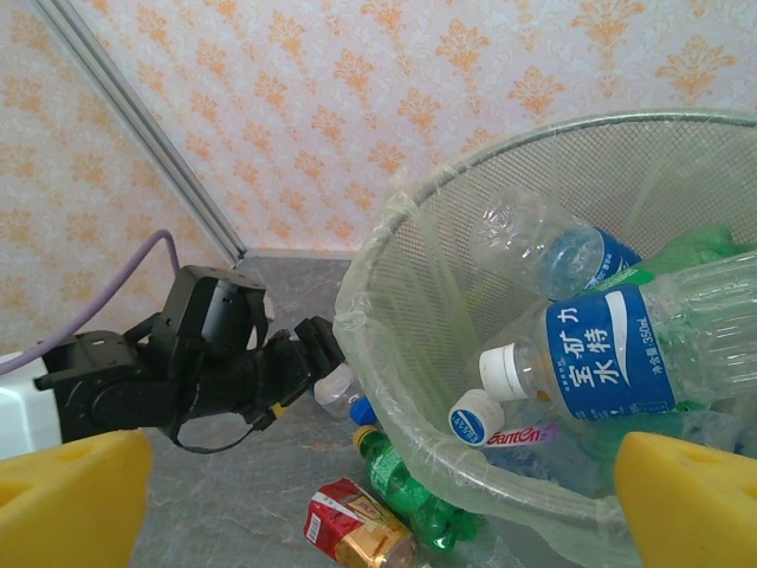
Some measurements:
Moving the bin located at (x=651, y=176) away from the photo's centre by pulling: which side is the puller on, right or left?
right

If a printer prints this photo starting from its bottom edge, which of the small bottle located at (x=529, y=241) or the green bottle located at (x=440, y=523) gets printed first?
the green bottle

